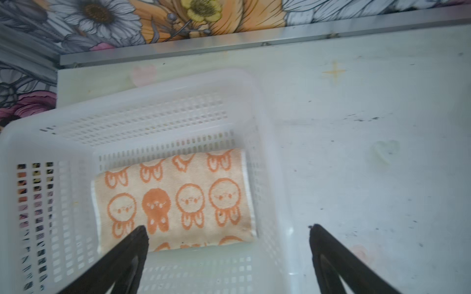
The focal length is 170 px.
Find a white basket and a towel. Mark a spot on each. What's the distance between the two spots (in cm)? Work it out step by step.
White basket: pixel (200, 112), depth ~ 24.7 cm
Towel: pixel (185, 195), depth ~ 26.1 cm
Gap in the image plane ~ 12.2 cm
Depth gap = 26.1 - 24.7 = 1.4 cm
Total distance = sqrt(gap in the image plane**2 + depth gap**2) = sqrt(12.2**2 + 1.4**2) = 12.3 cm
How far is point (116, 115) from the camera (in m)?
0.220
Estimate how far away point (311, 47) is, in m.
0.273
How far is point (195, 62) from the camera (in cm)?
29.9
